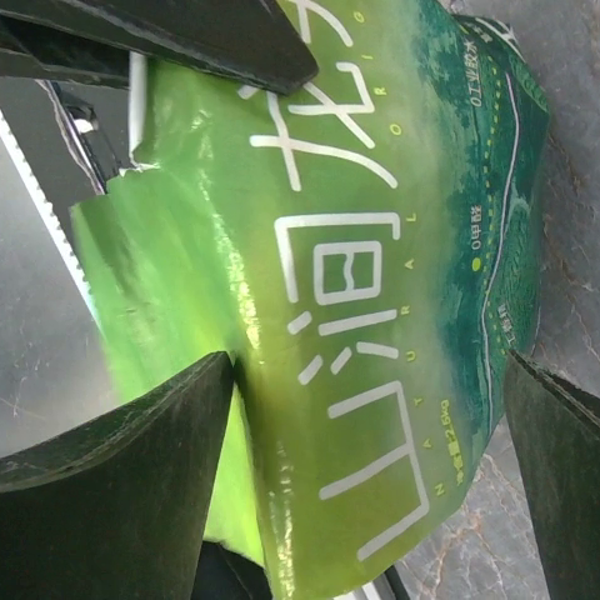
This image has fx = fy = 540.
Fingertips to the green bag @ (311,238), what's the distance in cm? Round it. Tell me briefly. Something like 4 centimetres.
